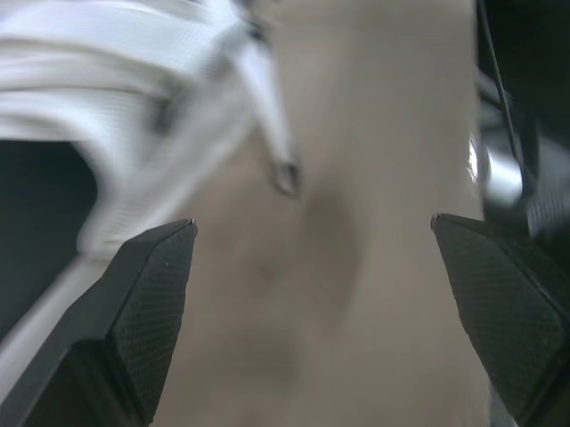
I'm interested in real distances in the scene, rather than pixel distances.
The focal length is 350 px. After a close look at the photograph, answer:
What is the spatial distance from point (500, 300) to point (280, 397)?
0.066 meters

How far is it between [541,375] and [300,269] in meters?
0.086

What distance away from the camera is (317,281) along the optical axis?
13.4cm

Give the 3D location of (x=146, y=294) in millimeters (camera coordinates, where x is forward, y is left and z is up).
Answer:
(67, 27, -16)

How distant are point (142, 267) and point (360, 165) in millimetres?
124

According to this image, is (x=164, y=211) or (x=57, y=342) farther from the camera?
(x=164, y=211)

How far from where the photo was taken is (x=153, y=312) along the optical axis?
2.72 inches

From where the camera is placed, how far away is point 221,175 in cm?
15.6

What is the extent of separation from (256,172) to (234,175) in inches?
0.41

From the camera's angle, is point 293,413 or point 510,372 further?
point 293,413

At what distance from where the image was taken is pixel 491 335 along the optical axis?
2.93 inches

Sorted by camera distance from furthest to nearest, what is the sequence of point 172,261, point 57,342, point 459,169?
point 459,169 > point 172,261 > point 57,342

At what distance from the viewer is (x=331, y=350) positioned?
0.118 meters

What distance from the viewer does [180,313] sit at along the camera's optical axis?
8.6cm

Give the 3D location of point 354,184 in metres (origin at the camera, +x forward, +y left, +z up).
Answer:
(0.161, -0.031, 0.013)

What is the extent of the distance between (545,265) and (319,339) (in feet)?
0.245

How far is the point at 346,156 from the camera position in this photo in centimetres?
17.0

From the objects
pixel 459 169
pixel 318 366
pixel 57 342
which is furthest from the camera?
pixel 459 169

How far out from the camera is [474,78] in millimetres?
217

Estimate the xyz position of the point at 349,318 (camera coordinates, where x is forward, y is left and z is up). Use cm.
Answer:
(12.6, -2.3, -3.8)

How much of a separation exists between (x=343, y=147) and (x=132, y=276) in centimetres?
13.0

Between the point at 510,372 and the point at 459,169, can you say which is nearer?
the point at 510,372

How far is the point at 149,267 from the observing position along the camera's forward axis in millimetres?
69
